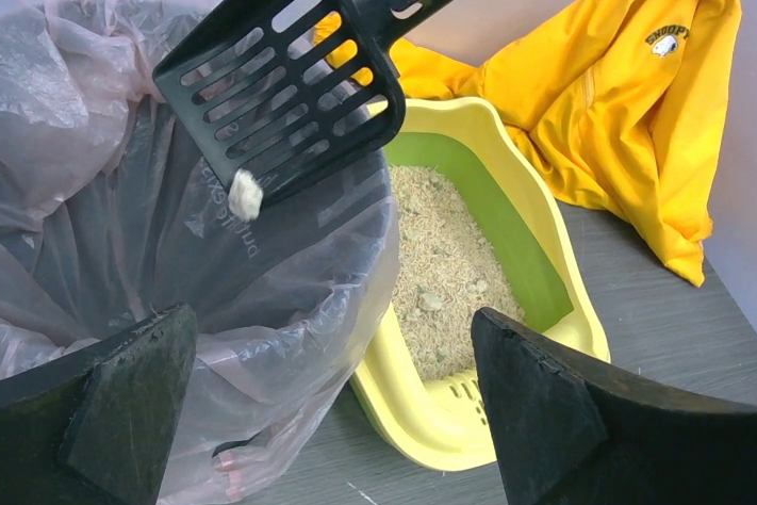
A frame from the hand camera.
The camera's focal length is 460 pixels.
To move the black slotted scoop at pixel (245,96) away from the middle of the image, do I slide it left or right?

Left

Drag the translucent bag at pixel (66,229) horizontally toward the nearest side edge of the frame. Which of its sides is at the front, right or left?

Left

